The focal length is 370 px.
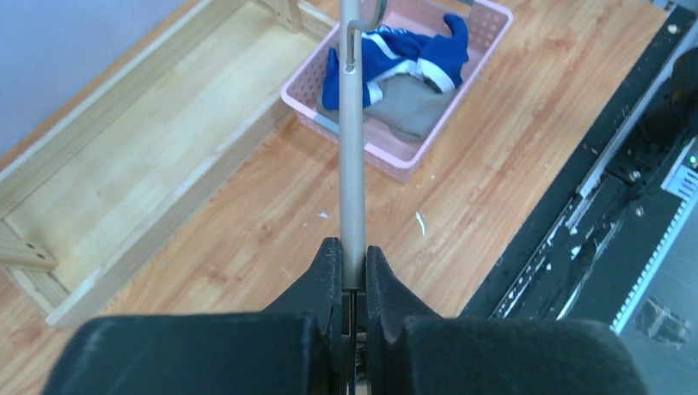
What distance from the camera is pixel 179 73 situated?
63.0 centimetres

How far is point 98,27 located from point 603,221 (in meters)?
0.822

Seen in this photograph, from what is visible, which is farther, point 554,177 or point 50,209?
point 50,209

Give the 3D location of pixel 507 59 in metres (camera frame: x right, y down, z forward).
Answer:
(0.257, -0.223, 0.593)

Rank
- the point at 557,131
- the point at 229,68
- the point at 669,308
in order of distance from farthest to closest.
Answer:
the point at 229,68, the point at 557,131, the point at 669,308

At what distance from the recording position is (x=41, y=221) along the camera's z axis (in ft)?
1.825

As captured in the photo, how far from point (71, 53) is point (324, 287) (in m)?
0.716

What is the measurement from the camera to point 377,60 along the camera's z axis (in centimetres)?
49.5

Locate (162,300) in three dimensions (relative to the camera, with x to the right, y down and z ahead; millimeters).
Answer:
(-252, 141, 506)

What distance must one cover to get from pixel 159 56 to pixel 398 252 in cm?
49.0

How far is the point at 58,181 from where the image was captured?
57.7cm

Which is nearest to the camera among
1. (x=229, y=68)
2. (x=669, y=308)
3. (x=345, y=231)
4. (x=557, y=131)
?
(x=345, y=231)

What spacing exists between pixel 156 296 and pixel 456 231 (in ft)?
1.377

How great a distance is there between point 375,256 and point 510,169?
46.6 centimetres

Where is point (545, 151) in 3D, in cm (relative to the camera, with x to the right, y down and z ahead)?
(28.8, -6.7, 53.3)

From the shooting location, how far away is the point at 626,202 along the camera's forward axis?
0.493 metres

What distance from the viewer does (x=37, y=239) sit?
0.547 m

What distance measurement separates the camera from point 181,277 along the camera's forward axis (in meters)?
0.515

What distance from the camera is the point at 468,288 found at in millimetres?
476

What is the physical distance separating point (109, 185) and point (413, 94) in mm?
471

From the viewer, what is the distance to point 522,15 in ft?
2.035

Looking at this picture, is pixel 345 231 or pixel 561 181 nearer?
pixel 345 231

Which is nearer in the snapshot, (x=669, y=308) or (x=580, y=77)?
(x=669, y=308)
